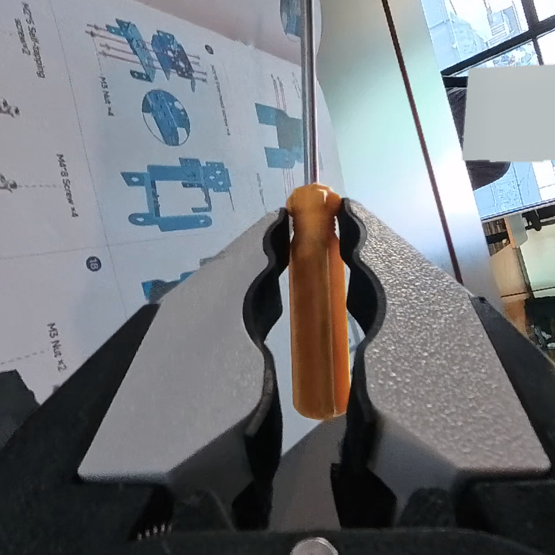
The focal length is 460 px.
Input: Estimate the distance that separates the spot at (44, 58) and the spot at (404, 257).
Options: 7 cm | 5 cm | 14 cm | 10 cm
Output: 14 cm
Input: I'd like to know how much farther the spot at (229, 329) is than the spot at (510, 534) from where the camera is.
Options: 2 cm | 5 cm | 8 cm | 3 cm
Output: 3 cm
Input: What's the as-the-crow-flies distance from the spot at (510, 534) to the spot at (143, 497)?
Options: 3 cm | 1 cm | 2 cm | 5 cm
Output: 5 cm
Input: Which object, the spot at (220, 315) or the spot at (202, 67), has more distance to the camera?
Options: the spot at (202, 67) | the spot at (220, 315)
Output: the spot at (202, 67)
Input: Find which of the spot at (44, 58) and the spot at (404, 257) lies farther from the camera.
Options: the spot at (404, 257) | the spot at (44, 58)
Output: the spot at (44, 58)
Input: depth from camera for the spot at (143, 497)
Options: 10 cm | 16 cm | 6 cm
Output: 6 cm
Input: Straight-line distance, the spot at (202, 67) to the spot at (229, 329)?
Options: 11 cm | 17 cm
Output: 17 cm
